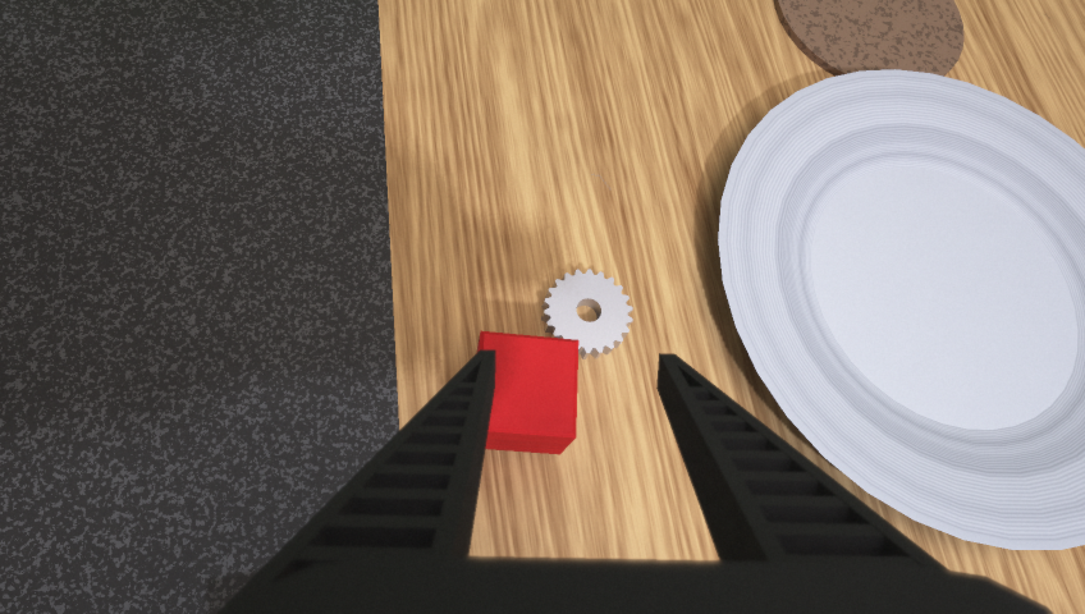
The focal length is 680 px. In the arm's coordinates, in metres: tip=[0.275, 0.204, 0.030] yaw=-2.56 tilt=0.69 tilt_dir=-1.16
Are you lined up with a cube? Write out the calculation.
Cube: at (532, 392)
Spot straight below the gripper: (550, 408)
Gap right in the picture ≈ -0.005 m
Gap up in the picture ≈ 0.005 m
Picture right, in the arm's axes = (cos(yaw), sin(yaw)) = (cos(-2.56), sin(-2.56)) = (-0.836, -0.549)
Picture up, in the arm's axes = (-sin(yaw), cos(yaw)) = (0.549, -0.836)
Move = gap right · picture right + gap up · picture up = -0.005 · (-0.836, -0.549) + 0.005 · (0.549, -0.836) = (0.007, -0.001) m
Target = tip + move = (0.275, 0.204) + (0.007, -0.001) = (0.282, 0.203) m
Distance to move = √(0.007² + (-0.001)²) = 0.007 m
Lined up (within 0.02 m)? 0.007 < 0.02, so yes
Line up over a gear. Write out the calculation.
Gear: at (595, 298)
Spot straight below the gripper: (550, 408)
Gap right in the picture ≈ 0.022 m
Gap up in the picture ≈ 0.049 m
Picture right, in the arm's axes = (cos(yaw), sin(yaw)) = (cos(-2.56), sin(-2.56)) = (-0.836, -0.549)
Picture up, in the arm's axes = (-sin(yaw), cos(yaw)) = (0.549, -0.836)
Move = gap right · picture right + gap up · picture up = 0.022 · (-0.836, -0.549) + 0.049 · (0.549, -0.836) = (0.009, -0.053) m
Target = tip + move = (0.275, 0.204) + (0.009, -0.053) = (0.284, 0.151) m
Distance to move = √(0.009² + (-0.053)²) = 0.054 m
Lined up already (within 0.02 m)? 0.054 ≥ 0.02, so no
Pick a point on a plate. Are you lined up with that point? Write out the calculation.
Plate: at (920, 297)
Spot straight below the gripper: (550, 408)
Gap right in the picture ≈ 0.160 m
Gap up in the picture ≈ 0.061 m
Picture right, in the arm's axes = (cos(yaw), sin(yaw)) = (cos(-2.56), sin(-2.56)) = (-0.836, -0.549)
Picture up, in the arm's axes = (-sin(yaw), cos(yaw)) = (0.549, -0.836)
Move = gap right · picture right + gap up · picture up = 0.160 · (-0.836, -0.549) + 0.061 · (0.549, -0.836) = (-0.100, -0.139) m
Target = tip + move = (0.275, 0.204) + (-0.100, -0.139) = (0.175, 0.065) m
Distance to move = √((-0.100)² + (-0.139)²) = 0.171 m
Lined up (within 0.02 m)? 0.171 ≥ 0.02, so no
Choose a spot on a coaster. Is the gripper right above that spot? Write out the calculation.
Coaster: at (875, 33)
Spot straight below the gripper: (550, 408)
Gap right in the picture ≈ 0.166 m
Gap up in the picture ≈ 0.203 m
Picture right, in the arm's axes = (cos(yaw), sin(yaw)) = (cos(-2.56), sin(-2.56)) = (-0.836, -0.549)
Picture up, in the arm's axes = (-sin(yaw), cos(yaw)) = (0.549, -0.836)
Move = gap right · picture right + gap up · picture up = 0.166 · (-0.836, -0.549) + 0.203 · (0.549, -0.836) = (-0.027, -0.261) m
Target = tip + move = (0.275, 0.204) + (-0.027, -0.261) = (0.248, -0.057) m
Distance to move = √((-0.027)² + (-0.261)²) = 0.262 m
Lined up (within 0.02 m)? 0.262 ≥ 0.02, so no
